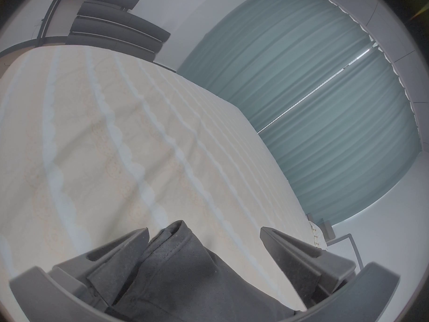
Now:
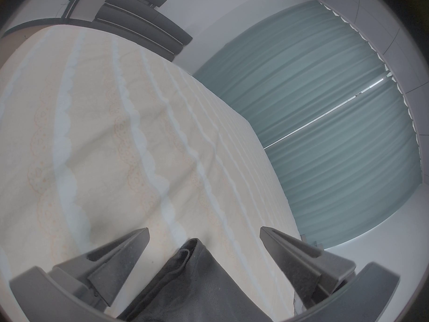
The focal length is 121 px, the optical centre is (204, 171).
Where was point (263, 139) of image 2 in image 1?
[256, 122]
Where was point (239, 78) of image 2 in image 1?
[223, 66]
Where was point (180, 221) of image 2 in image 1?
[159, 202]
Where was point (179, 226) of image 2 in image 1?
[158, 207]
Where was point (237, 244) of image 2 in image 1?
[227, 224]
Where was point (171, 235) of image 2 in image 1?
[151, 215]
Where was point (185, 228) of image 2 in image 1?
[166, 208]
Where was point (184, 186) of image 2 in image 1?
[162, 170]
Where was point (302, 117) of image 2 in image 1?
[292, 96]
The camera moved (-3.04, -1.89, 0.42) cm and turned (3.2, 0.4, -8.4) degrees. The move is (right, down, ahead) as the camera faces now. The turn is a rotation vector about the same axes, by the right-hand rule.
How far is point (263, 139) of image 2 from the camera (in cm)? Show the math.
Match in image 1: (256, 122)
Lens distortion: too large to triangulate
Depth ≈ 136.6 cm
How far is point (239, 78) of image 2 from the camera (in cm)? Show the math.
Match in image 1: (223, 66)
Lens distortion: too large to triangulate
Depth ≈ 134.9 cm
